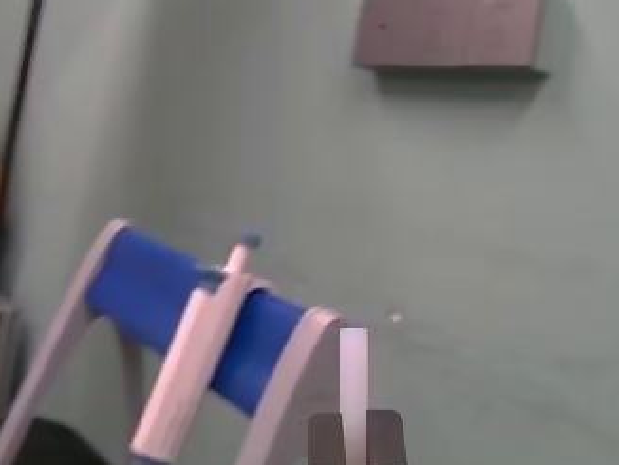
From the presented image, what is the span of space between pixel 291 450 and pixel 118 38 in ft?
4.190

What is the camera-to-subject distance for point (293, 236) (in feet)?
3.425

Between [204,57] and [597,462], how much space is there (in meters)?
0.875

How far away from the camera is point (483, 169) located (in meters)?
0.807

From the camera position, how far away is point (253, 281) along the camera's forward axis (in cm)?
48.1

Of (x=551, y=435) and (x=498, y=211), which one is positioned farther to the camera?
(x=498, y=211)

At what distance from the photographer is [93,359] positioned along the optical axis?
5.025 ft

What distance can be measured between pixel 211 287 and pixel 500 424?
0.430 metres

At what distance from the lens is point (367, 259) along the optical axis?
0.931 m

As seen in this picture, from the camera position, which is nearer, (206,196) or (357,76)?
(357,76)

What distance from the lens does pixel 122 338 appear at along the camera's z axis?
67.0cm

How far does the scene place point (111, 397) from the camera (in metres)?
1.458

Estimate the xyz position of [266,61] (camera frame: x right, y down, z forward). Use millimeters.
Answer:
(-65, -261, 1120)

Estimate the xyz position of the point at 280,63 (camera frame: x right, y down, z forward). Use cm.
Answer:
(-4.4, -25.2, 109.5)

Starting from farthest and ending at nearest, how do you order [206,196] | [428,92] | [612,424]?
[206,196]
[428,92]
[612,424]

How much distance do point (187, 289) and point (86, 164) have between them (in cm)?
113.4

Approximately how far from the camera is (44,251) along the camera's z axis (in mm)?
1717

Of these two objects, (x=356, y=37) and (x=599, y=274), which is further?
(x=356, y=37)

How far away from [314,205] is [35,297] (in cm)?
98.7

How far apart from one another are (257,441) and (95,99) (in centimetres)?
129.9

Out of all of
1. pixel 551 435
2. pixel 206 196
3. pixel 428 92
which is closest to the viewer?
pixel 551 435

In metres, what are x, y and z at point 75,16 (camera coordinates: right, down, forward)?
(-0.551, -0.509, 1.715)

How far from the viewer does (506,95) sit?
2.591 ft
